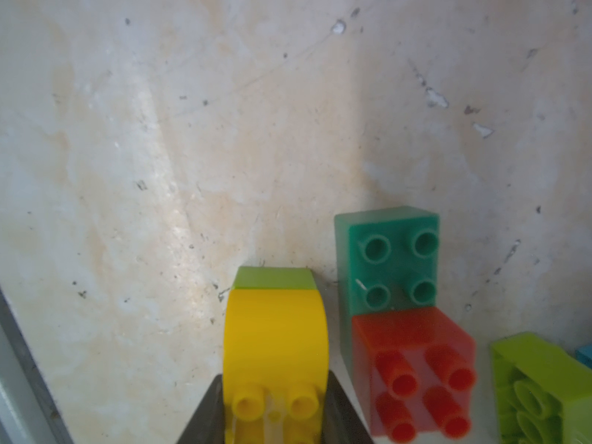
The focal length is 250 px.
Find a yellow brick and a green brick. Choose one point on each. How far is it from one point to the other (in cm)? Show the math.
Yellow brick: at (276, 350), depth: about 7.1 cm
Green brick: at (558, 401), depth: about 9.0 cm
Gap across the image: about 10.5 cm
Depth gap = 9.0 - 7.1 = 1.9 cm
Straight-line distance = sqrt(gap across the image^2 + depth gap^2) = sqrt(10.5^2 + 1.9^2) = 10.7 cm
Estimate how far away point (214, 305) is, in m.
0.11
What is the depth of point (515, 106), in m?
0.09
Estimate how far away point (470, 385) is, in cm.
7.5
